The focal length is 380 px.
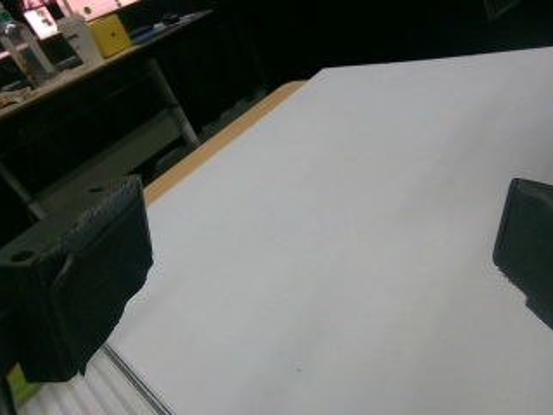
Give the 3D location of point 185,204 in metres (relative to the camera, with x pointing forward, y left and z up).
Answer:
(0.444, 0.105, 0.003)

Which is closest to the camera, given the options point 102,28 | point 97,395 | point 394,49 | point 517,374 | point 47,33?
point 517,374

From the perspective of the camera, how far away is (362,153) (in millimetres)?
402

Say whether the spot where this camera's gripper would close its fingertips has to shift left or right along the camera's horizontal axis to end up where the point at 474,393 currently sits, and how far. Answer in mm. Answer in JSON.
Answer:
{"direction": "right", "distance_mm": 84}

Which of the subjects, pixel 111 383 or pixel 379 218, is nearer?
pixel 111 383

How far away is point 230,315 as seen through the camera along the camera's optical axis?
0.930ft

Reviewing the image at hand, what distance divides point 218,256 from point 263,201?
8.0cm

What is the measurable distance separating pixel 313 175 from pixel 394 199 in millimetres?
103

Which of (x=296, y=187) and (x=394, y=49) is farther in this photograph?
(x=394, y=49)

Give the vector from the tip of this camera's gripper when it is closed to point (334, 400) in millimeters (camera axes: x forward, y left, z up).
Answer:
(95, -17, -105)

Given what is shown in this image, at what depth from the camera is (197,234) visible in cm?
38.5

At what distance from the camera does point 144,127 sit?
1795 millimetres

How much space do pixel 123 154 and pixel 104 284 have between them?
1.818m

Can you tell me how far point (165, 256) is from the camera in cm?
37.4

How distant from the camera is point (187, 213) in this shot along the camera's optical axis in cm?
42.6

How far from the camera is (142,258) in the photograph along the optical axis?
0.304 feet

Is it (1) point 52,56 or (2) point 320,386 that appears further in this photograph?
(1) point 52,56

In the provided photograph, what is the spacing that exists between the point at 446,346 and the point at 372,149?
0.789 feet

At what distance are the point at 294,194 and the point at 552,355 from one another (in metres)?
0.251

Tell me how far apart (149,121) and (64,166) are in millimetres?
415

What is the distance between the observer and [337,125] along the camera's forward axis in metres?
0.472

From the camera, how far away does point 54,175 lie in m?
1.612

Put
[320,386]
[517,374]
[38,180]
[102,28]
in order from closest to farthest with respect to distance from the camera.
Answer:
[517,374], [320,386], [102,28], [38,180]

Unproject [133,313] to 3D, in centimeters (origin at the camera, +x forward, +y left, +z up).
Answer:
(32.3, 12.0, -9.0)

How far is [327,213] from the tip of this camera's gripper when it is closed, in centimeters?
23.1

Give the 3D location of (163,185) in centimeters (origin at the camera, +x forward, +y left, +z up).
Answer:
(54.9, 16.2, 3.1)

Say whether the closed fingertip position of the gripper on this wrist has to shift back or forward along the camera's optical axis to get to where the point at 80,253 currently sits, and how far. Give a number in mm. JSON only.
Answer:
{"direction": "back", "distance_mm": 40}
